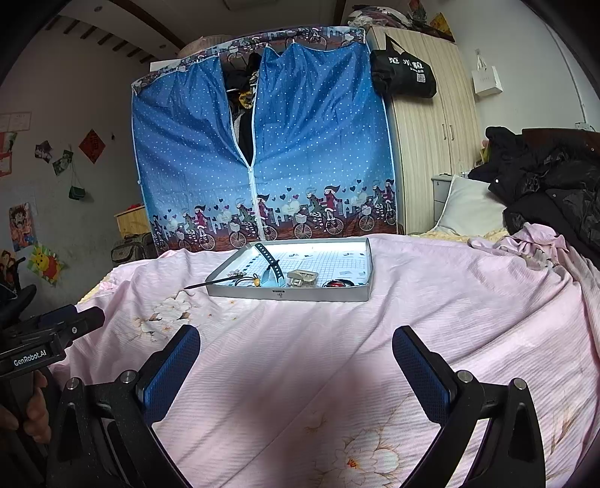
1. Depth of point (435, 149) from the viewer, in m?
1.073 metres
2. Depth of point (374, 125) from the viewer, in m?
1.017 metres
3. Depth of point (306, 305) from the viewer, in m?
0.406 metres
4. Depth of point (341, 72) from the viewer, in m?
0.908 metres
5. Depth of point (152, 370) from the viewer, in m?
0.066 metres
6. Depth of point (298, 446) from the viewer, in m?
0.156 metres
